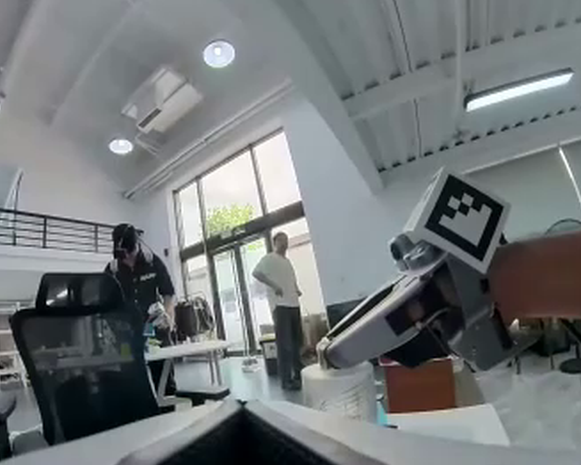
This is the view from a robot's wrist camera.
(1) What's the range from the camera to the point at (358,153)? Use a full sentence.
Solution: The distance between the lens and the point at (358,153) is 3.03 m.
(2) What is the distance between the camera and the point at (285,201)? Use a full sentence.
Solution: The estimated depth of the point at (285,201) from the camera is 5.24 m.
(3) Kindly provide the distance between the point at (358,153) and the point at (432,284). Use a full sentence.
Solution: The vector from the point at (358,153) to the point at (432,284) has a length of 3.05 m.
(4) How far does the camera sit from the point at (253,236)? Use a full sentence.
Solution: From the lens, the point at (253,236) is about 5.41 m away.
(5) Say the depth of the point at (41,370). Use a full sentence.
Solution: The range from the camera to the point at (41,370) is 0.59 m.
